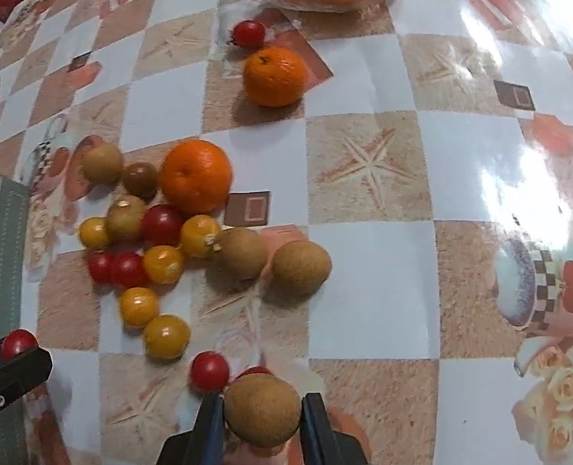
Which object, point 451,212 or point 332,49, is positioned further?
point 332,49

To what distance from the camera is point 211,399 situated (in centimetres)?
10.5

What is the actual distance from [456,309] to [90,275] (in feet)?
0.645

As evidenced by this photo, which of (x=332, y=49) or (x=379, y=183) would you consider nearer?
(x=379, y=183)

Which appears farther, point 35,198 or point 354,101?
point 35,198

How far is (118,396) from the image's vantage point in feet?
0.595

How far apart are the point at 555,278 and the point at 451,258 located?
2.31 inches

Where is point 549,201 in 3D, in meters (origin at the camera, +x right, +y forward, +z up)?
(0.140, 0.162, 0.025)

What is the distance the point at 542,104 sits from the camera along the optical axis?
0.584 ft

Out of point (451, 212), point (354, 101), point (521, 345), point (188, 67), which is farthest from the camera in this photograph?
point (188, 67)

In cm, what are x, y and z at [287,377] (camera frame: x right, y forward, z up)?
(0.1, 16.6, -6.8)

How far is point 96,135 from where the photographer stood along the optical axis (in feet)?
0.799

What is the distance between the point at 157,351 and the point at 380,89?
0.619ft

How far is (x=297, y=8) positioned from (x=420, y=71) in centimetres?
9.4

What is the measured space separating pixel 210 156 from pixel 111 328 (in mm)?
115

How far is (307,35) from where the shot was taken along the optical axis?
0.741 ft

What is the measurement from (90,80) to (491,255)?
0.317 m

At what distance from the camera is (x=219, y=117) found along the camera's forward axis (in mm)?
219

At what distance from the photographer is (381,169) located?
18.6 centimetres

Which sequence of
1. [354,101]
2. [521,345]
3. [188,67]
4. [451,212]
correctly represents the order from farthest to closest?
[188,67], [354,101], [451,212], [521,345]

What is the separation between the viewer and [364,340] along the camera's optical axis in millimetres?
163

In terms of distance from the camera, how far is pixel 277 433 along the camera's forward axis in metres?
0.099

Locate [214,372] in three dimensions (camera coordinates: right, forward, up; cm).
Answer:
(-3.3, 15.9, -6.4)
